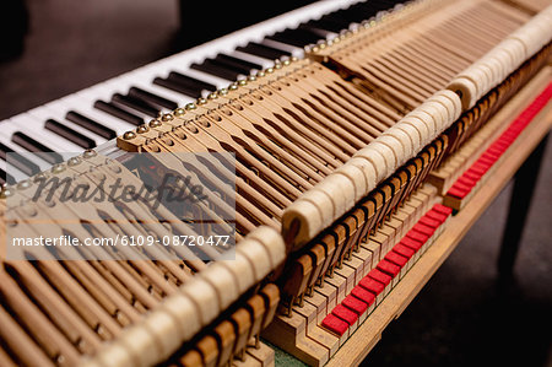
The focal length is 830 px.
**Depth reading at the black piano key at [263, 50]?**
116.7 centimeters

